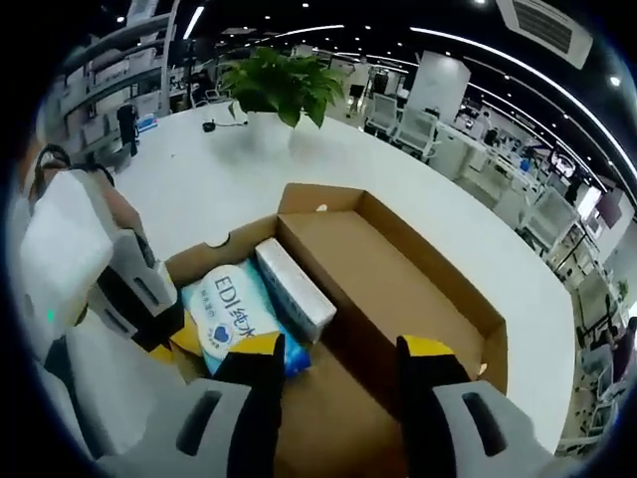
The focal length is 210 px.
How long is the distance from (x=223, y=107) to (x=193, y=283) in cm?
139.1

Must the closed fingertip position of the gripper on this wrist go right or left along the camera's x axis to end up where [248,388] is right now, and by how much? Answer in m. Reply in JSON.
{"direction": "left", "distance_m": 0.041}

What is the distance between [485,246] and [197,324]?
1.989ft

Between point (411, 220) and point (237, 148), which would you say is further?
point (237, 148)

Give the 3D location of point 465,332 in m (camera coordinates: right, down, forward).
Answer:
(0.167, 0.113, 0.211)

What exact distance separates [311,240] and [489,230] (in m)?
0.583

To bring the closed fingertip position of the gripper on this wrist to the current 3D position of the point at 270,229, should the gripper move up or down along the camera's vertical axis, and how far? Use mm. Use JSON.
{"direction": "up", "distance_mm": 71}

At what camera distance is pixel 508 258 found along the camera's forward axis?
1.452 ft

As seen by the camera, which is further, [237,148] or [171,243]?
[237,148]

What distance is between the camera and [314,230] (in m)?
0.242

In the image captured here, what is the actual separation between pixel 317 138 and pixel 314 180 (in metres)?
0.332

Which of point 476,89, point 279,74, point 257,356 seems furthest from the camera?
point 476,89

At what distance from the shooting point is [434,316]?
21.1cm

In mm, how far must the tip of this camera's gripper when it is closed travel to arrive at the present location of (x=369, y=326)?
48

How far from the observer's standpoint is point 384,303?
19.2 centimetres

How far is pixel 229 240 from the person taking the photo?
0.681 feet

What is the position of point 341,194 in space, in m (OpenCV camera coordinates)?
(0.012, -0.071, 0.301)

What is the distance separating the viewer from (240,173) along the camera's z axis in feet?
1.494

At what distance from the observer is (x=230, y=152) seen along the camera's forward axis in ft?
1.747

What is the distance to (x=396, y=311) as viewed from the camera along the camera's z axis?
0.191 meters

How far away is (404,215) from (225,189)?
1.319 feet

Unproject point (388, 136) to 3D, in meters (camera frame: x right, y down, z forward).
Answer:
(0.778, -1.506, 2.640)

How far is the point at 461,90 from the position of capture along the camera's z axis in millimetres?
3180

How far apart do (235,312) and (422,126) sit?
2877 mm

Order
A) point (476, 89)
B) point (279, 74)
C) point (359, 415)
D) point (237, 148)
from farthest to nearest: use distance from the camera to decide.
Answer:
point (476, 89) > point (237, 148) > point (279, 74) > point (359, 415)

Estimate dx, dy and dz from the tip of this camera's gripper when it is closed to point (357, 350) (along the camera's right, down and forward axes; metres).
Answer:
(0.013, 0.054, 0.067)
